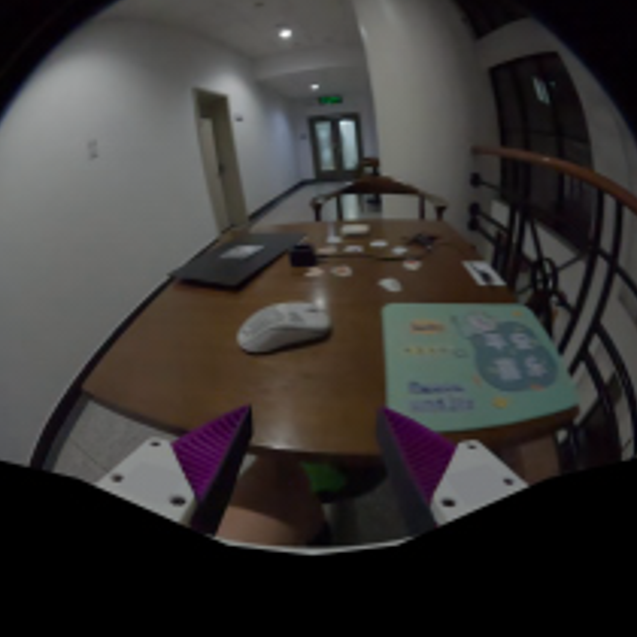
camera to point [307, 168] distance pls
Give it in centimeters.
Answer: Roughly 559.3 cm
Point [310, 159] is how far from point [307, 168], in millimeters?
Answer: Roughly 244 mm
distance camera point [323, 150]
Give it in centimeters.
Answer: Roughly 529.1 cm
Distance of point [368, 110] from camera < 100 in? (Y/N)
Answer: N
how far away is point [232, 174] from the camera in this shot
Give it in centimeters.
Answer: Roughly 306.7 cm
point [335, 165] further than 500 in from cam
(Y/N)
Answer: N
